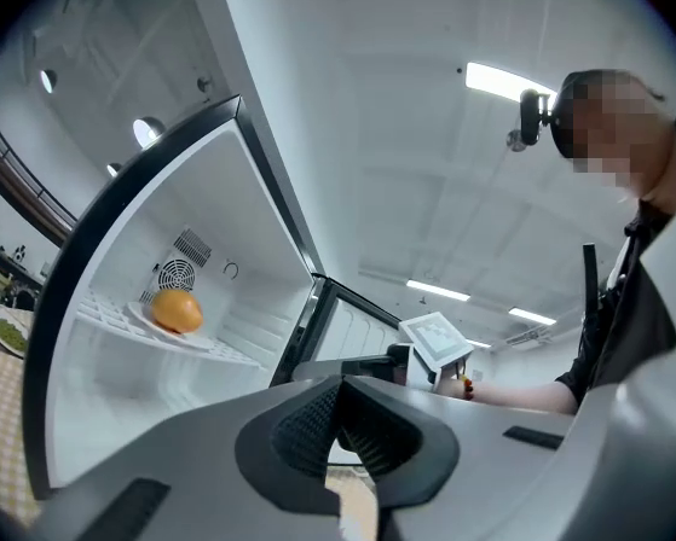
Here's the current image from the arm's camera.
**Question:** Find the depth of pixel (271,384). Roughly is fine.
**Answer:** About 35 centimetres.

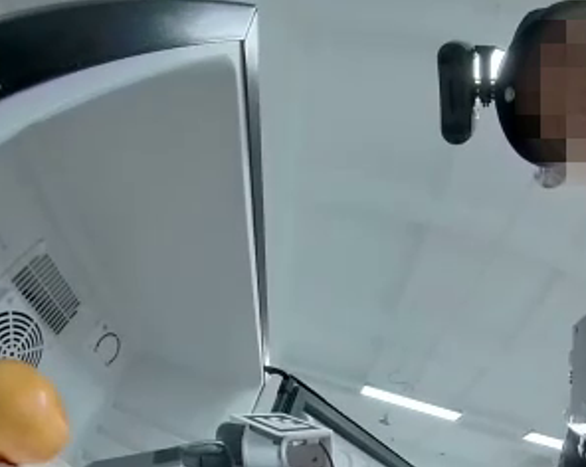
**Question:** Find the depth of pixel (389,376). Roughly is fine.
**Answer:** About 396 centimetres.

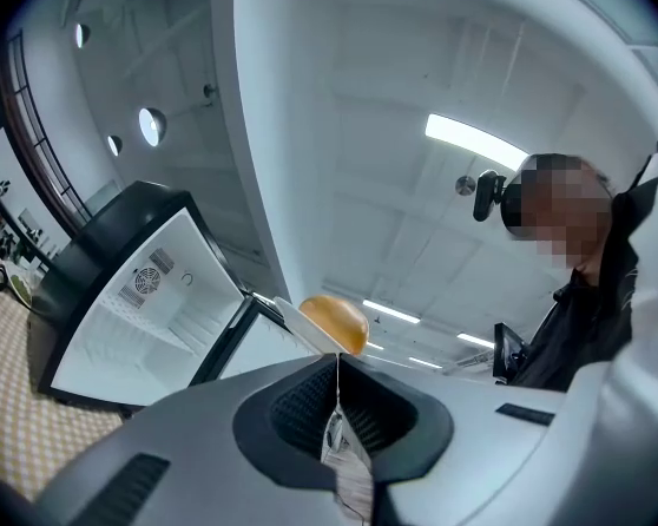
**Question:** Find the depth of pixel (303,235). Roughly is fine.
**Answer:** About 283 centimetres.

